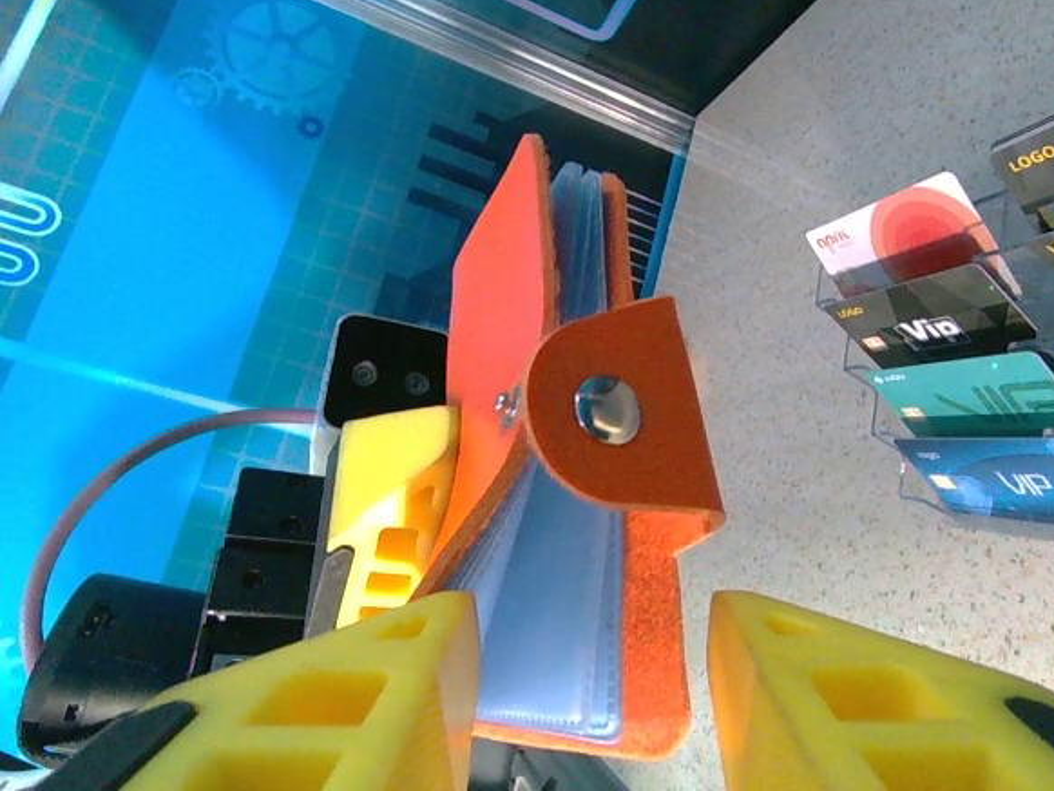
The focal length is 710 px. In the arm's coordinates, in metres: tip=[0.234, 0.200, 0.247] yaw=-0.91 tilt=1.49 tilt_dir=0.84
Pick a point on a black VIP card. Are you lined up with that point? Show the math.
Black VIP card: at (944, 315)
Going straight down, the gripper lands: right of the picture
Error right in the picture ≈ -0.004 m
Error up in the picture ≈ 0.175 m
Picture right, in the arm's axes = (cos(yaw), sin(yaw)) = (cos(-0.91), sin(-0.91)) = (0.614, -0.790)
Picture up, in the arm's axes = (-sin(yaw), cos(yaw)) = (0.790, 0.614)
Move = error right × picture right + error up × picture up = -0.004 × (0.614, -0.790) + 0.175 × (0.790, 0.614) = (0.136, 0.111) m
Target = tip + move = (0.234, 0.200) + (0.136, 0.111) = (0.370, 0.311) m
Distance to move = √(0.136² + 0.111²) = 0.176 m
Lined up (within 0.02 m)? 0.176 ≥ 0.02, so no
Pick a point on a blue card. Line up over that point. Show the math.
Blue card: at (1016, 478)
Going straight down, the gripper lands: right of the picture
Error right in the picture ≈ -0.040 m
Error up in the picture ≈ 0.140 m
Picture right, in the arm's axes = (cos(yaw), sin(yaw)) = (cos(-0.91), sin(-0.91)) = (0.614, -0.790)
Picture up, in the arm's axes = (-sin(yaw), cos(yaw)) = (0.790, 0.614)
Move = error right × picture right + error up × picture up = -0.040 × (0.614, -0.790) + 0.140 × (0.790, 0.614) = (0.086, 0.118) m
Target = tip + move = (0.234, 0.200) + (0.086, 0.118) = (0.320, 0.318) m
Distance to move = √(0.086² + 0.118²) = 0.146 m
Lined up before the move (within 0.02 m)? 0.146 ≥ 0.02, so no
